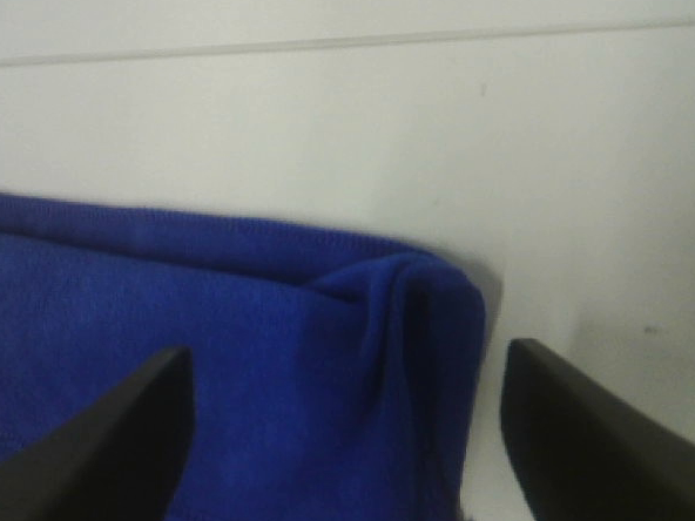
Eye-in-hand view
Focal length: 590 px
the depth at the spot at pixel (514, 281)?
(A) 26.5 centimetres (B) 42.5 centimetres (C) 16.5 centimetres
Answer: C
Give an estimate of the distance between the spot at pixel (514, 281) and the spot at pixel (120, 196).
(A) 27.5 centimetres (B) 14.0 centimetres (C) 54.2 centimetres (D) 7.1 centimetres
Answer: B
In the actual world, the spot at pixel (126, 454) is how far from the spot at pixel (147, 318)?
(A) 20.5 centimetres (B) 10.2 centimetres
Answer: B
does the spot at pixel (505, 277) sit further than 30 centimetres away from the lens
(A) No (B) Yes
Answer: A
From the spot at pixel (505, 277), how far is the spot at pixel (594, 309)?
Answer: 2.4 centimetres
